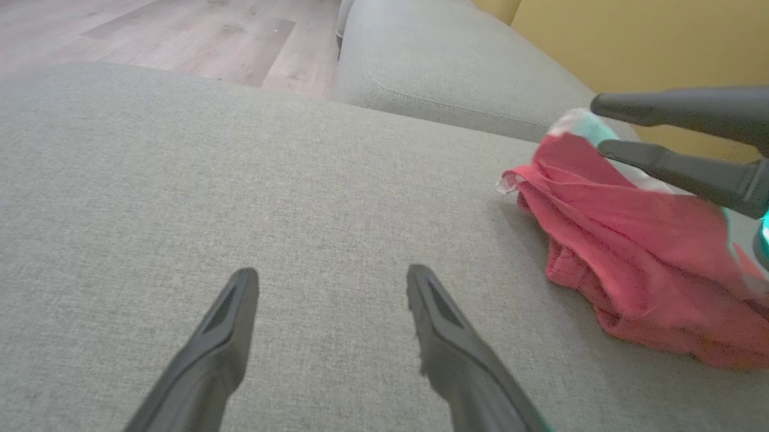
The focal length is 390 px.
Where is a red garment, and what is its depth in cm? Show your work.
Position in the image: (639, 254)
Edge pixels: (624, 338), (697, 198)
Size in pixels = √((697 - 624)² + (338 - 198)²) = 158 px
Actual size ≈ 8.7 cm
Depth = focal length × actual size / size in pixels = 390 × 8.7 / 158 = 21.5 cm
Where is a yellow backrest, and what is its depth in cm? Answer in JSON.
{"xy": [657, 17], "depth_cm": 77.3}
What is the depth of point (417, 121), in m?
0.42
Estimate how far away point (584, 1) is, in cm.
103.3
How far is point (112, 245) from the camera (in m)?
0.21
